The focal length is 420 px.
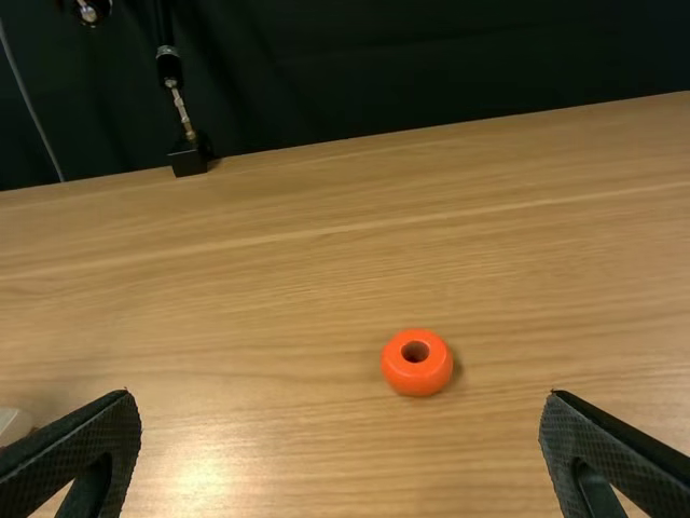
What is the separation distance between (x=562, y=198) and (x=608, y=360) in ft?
0.64

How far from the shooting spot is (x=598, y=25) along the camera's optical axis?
0.58m

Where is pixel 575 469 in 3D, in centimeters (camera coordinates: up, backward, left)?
(-4.1, -8.1, -4.7)

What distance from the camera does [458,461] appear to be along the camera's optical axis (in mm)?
219

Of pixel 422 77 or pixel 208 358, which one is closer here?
pixel 208 358

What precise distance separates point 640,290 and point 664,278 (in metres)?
0.02

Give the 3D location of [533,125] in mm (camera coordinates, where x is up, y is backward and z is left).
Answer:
(175, -537, -252)

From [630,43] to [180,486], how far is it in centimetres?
75.8

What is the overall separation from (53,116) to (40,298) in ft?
1.50

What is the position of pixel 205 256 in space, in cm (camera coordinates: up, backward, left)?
(0.5, -41.2, 13.0)

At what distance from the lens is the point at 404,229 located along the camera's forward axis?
1.297ft

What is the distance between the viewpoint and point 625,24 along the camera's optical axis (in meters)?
0.58

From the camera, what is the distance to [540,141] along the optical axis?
49.8cm

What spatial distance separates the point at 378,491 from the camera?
0.21 m

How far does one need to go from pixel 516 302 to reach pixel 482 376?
0.07 meters

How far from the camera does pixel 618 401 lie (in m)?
0.23

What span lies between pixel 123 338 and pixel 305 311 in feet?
0.49

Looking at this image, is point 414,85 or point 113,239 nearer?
point 113,239

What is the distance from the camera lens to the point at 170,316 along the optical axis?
0.35 meters

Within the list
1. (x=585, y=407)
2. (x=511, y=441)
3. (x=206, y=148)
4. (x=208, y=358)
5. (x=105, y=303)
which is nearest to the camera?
(x=585, y=407)

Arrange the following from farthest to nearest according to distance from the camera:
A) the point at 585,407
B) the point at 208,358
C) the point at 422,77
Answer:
the point at 422,77, the point at 208,358, the point at 585,407

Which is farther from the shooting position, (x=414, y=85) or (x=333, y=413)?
(x=414, y=85)

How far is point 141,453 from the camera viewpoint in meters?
0.25
